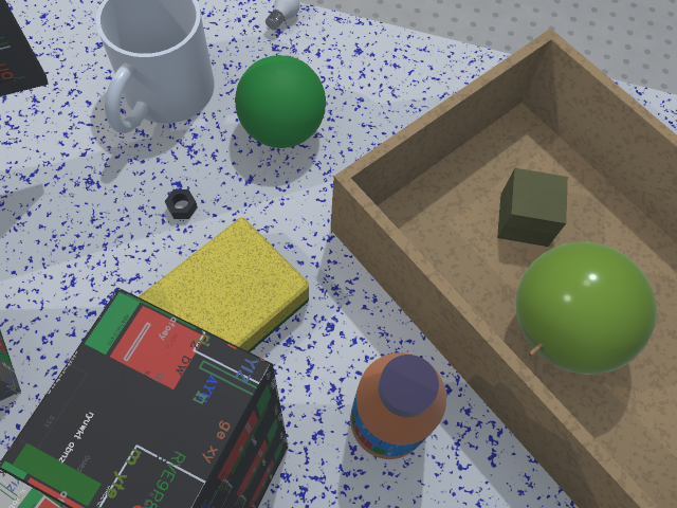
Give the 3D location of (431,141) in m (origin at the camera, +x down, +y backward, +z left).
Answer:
(-0.079, -0.466, -0.065)

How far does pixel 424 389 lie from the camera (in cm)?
34.0

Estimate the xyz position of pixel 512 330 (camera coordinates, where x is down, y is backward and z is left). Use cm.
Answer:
(5.3, -45.8, -11.9)

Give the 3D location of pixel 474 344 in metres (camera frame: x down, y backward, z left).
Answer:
(0.054, -0.396, -0.081)

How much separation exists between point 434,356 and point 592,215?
0.543ft

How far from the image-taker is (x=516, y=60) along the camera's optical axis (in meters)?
0.464

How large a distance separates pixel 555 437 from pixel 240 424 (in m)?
0.220

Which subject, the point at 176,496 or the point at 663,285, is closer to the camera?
the point at 176,496

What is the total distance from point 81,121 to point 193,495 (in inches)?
14.99

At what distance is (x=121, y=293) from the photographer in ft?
0.813

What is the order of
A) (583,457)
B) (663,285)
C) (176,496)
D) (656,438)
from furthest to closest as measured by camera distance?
(663,285) → (656,438) → (583,457) → (176,496)

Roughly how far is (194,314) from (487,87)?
250mm

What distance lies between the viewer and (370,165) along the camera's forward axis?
1.399 ft

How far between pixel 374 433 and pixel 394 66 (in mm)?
317

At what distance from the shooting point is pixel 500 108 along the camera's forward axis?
0.515 meters

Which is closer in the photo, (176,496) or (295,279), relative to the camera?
(176,496)

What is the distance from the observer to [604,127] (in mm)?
481

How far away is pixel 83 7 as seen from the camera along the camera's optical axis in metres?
0.565

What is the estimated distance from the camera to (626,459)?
425 mm

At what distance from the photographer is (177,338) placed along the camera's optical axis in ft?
0.792

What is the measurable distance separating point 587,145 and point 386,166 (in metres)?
0.170

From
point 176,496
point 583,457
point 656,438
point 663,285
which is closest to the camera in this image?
point 176,496

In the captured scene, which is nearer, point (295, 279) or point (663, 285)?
point (295, 279)
